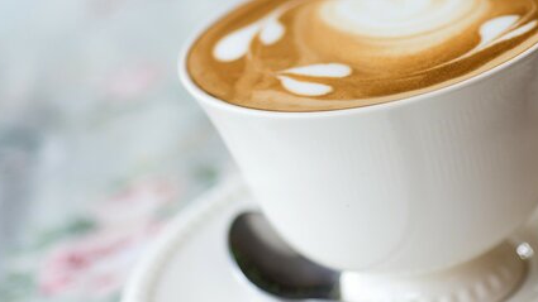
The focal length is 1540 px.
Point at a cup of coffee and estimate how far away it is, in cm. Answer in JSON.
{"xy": [412, 111], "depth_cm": 32.7}
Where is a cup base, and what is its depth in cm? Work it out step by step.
Position in the image: (438, 289)
Endpoints: (344, 300), (524, 274)
Size in pixels = √((524 - 344)² + (300 - 274)²) = 182 px
True size ≈ 4.3 cm
Distance from the camera = focal length × true size / size in pixels = 1540 × 4.3 / 182 = 36.4 cm
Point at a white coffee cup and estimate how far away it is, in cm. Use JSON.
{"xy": [431, 164], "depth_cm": 33.9}
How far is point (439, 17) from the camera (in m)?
0.364
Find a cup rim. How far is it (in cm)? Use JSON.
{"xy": [401, 100], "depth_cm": 32.6}
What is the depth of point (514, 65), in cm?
33.1
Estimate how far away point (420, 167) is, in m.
0.339
